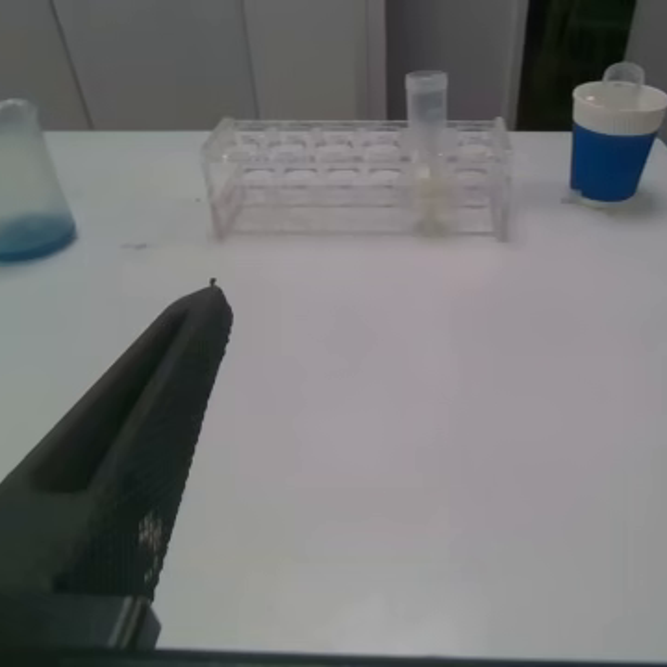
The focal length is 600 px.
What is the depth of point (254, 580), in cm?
26.6
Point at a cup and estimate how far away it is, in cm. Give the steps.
Location: (621, 108)
Opposite edges: (618, 201), (622, 64)
Span in the image = sqrt((622 - 618)**2 + (201 - 64)**2) = 137 px
Real span ~ 11.4 cm
Distance from the camera = focal length * real span / span in the image = 600 * 11.4 / 137 = 49.9 cm
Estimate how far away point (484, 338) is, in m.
0.39
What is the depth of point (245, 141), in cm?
50.2
